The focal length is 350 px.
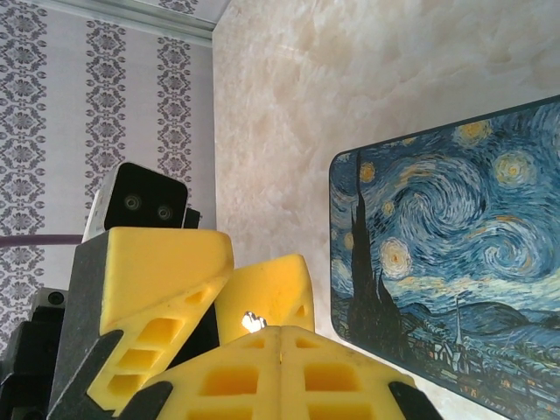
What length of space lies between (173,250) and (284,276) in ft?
0.152

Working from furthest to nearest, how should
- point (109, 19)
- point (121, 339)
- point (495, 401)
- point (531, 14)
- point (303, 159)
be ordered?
1. point (109, 19)
2. point (303, 159)
3. point (531, 14)
4. point (495, 401)
5. point (121, 339)

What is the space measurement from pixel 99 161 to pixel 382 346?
2.106ft

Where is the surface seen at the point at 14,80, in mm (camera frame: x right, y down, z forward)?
(-471, -236, 604)

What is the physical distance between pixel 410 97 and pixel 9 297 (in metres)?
0.685

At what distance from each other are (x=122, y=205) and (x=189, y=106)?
0.639 m

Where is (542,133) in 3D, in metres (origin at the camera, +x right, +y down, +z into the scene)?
(0.099, -0.030, 0.129)

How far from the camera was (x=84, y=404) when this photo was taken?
9.8 cm

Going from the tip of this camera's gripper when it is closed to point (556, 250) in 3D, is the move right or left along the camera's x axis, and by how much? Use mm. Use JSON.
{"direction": "right", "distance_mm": 101}

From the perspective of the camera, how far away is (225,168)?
2.163ft

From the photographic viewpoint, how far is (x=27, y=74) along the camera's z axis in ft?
2.015

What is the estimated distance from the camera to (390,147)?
0.642ft

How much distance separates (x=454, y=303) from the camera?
6.37 inches

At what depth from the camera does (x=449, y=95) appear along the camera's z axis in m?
0.246

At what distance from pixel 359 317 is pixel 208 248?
149 millimetres

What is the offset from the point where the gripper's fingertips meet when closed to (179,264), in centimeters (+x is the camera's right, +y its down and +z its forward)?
(-2.9, -2.1, 0.5)

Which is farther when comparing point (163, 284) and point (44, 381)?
point (44, 381)

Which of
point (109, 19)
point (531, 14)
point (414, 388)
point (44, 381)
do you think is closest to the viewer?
point (414, 388)

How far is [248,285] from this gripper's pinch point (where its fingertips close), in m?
0.053

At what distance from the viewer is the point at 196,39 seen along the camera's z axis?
2.495 feet

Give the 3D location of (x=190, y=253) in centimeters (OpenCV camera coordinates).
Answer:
(-2.6, 1.2, 10.1)

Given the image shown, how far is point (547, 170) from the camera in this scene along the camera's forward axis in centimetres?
12.8

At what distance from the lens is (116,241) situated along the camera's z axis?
10.2 cm

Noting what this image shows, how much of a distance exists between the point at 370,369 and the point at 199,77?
803mm

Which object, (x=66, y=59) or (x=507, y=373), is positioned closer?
(x=507, y=373)

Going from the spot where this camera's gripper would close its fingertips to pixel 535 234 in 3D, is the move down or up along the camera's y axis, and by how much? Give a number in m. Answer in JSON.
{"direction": "up", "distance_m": 0.027}

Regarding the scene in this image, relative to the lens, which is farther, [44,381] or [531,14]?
[531,14]
